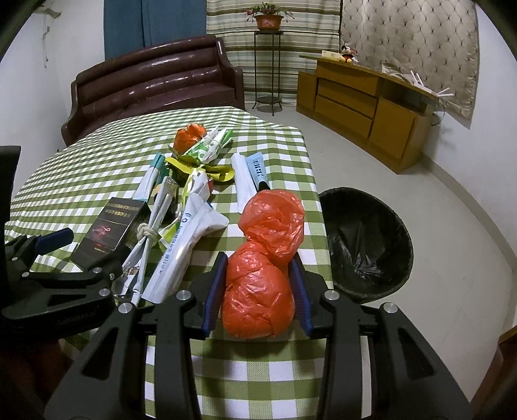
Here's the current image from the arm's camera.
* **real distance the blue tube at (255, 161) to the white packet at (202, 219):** 4.2in
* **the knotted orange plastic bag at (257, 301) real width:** 1.3in
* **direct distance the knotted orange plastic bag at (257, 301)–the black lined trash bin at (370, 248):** 14.3in
